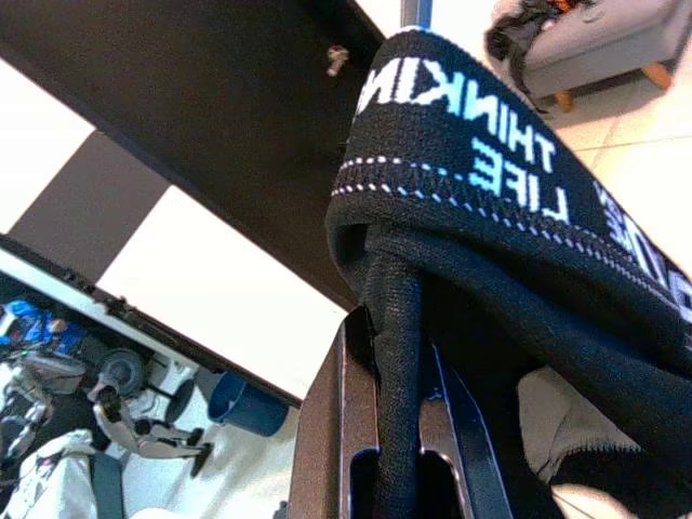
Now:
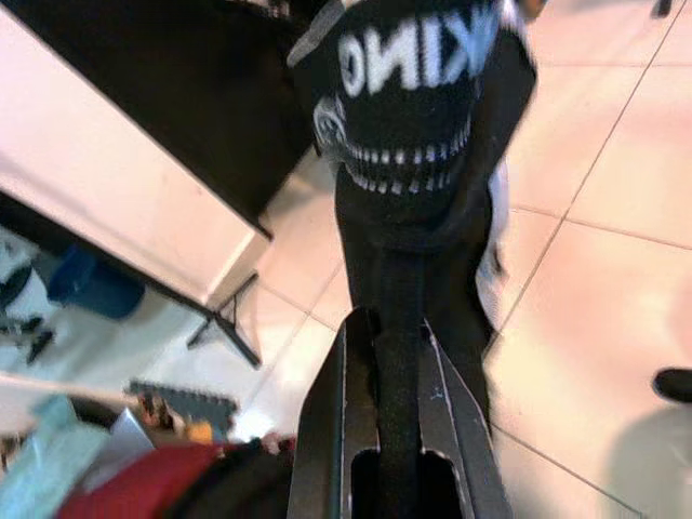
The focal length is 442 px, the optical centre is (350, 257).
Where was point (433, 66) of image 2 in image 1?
moved
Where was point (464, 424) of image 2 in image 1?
on the gripper
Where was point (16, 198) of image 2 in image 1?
[188, 336]
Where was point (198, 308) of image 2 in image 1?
hidden
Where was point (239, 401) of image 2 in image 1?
out of view
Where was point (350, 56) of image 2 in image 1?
moved
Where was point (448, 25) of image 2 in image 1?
moved
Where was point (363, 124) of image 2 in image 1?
on the gripper
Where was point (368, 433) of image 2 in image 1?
on the gripper
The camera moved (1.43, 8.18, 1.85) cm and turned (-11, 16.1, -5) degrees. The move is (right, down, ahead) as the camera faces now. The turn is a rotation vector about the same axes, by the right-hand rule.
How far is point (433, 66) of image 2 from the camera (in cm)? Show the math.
Same point in image 1: it moved, so can't triangulate
Estimated depth ≈ 6.8 cm
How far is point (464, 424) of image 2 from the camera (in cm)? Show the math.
Same point in image 1: it moves with the camera, so can't triangulate
Estimated depth ≈ 7.2 cm
